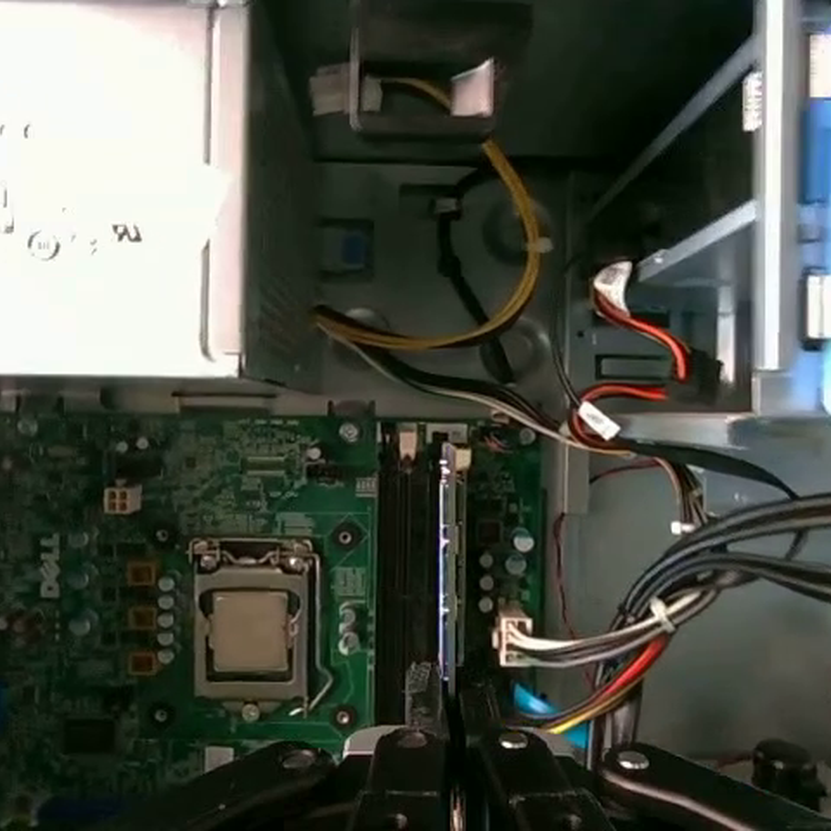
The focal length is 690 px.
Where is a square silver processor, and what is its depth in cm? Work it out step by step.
Location: (248, 631)
Edge pixels: (250, 592), (250, 674)
Size in the image = 674 - 592 = 82 px
Physical size ≈ 3.3 cm
Depth = focal length × physical size / size in the image = 690 × 3.3 / 82 = 27.8 cm
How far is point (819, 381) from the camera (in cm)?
13.8
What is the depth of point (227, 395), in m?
0.284
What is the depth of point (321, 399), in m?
0.289
